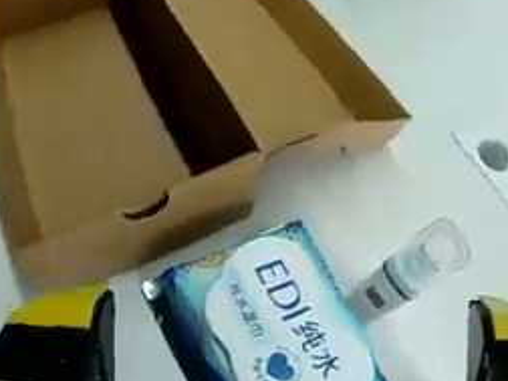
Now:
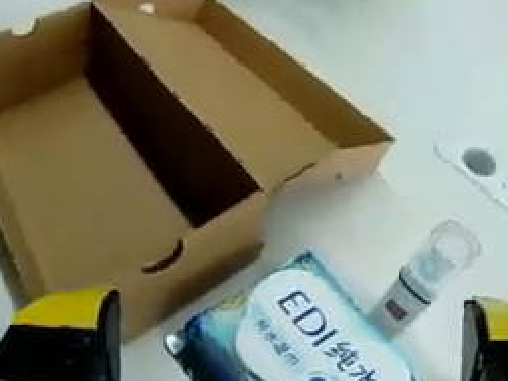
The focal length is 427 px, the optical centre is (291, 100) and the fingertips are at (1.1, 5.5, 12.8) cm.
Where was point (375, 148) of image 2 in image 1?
[389, 124]
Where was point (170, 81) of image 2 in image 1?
[187, 24]
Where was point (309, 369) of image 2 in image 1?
[273, 344]
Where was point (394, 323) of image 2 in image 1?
[372, 309]
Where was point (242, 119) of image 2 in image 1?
[257, 74]
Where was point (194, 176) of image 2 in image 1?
[203, 123]
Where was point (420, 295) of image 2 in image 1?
[401, 289]
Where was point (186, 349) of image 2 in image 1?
[159, 298]
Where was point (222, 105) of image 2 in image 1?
[238, 56]
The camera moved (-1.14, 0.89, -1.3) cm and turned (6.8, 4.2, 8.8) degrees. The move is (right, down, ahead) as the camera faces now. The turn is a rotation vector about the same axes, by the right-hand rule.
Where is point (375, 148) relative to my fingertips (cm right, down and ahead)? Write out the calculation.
Same point in image 1: (389, 124)
Lens distortion: small
Without the rotation = (389, 124) rotated by (-6.8, -4.2, -8.8) degrees = (364, 162)
Disparity in y = 162 - 148 = 14 px
Pixels from centre = 162 - 100 = 62 px
Depth = (focal length · move down - pixels from centre · move ahead) / disparity = (427 · 0.89 - 62 · (-1.3)) / 14 = (380.03 - (-80.6)) / 14 = 460.63 / 14 = 32.9 cm
Right of the camera ≈ 6.6 cm
Down from the camera ≈ 3.8 cm
Offset = (right, down, depth) - fingertips = (6.6, 3.8, 32.9) - (1.1, 5.5, 12.8) = (5.5, -1.7, 20.1) cm
Would closing now pinch that exact spot? no
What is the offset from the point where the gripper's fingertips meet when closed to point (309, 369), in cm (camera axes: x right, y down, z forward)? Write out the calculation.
Same point in image 1: (273, 344)
Lens distortion: too large to triangulate
Depth by eye ≈ 19.3 cm
Right of the camera ≈ 0.9 cm
Down from the camera ≈ 14.2 cm
Offset = (right, down, depth) - fingertips = (0.9, 14.2, 19.3) - (1.1, 5.5, 12.8) = (-0.2, 8.7, 6.5) cm
Would closing now pinch that exact spot? no
